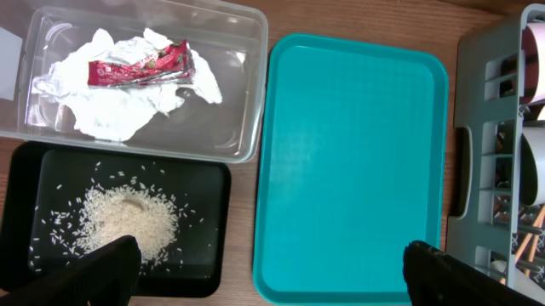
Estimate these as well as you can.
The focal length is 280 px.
> Can you tell me the distance from the gripper's fingers to the red shiny foil-like wrapper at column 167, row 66, in m?
approximately 0.336 m
> What's the straight-line gap from fingertip to the black tray at column 49, row 165, in m?
approximately 0.417 m
> Find the depth of the teal plastic serving tray at column 354, row 127. I need it in m.
approximately 0.449 m
> State the lateral offset of the teal plastic serving tray at column 354, row 127 with respect to the gripper tips. I need it in m.
right: 0.130 m
